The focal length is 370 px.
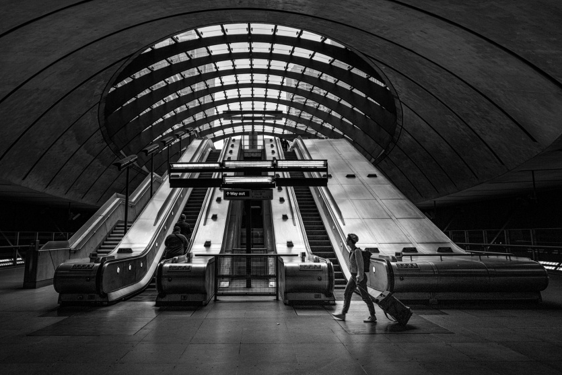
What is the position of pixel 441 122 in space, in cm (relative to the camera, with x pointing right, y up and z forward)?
(713, 291, 1699)

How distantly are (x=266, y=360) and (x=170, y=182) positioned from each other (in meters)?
6.59

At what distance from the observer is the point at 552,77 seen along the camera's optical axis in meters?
8.54

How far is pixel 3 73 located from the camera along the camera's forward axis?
991 centimetres

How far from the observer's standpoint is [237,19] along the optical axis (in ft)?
43.9

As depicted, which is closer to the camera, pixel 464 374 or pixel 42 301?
pixel 464 374

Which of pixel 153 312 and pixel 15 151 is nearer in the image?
pixel 153 312

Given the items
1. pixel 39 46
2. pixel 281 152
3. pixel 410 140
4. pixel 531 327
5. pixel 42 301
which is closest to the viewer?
pixel 531 327

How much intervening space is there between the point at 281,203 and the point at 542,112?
9.32 metres

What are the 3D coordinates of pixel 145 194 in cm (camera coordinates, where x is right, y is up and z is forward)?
(-770, -38, 2044)

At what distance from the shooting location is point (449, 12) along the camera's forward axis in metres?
8.63

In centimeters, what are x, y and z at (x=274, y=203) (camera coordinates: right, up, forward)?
(-31, -70, 1588)

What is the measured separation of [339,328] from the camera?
6.18m

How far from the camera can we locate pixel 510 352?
4.97 meters

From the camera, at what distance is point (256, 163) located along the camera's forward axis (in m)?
10.3

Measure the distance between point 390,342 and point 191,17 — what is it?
11364 mm

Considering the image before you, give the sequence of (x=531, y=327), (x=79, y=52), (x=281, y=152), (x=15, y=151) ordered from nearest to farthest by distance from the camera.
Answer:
(x=531, y=327)
(x=79, y=52)
(x=15, y=151)
(x=281, y=152)

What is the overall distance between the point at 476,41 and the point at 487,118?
4941 millimetres

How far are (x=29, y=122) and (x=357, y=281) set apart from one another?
1359 centimetres

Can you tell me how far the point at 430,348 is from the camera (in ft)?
16.8

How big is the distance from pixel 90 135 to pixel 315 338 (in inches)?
743

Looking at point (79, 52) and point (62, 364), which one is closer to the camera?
point (62, 364)

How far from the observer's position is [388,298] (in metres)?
6.39
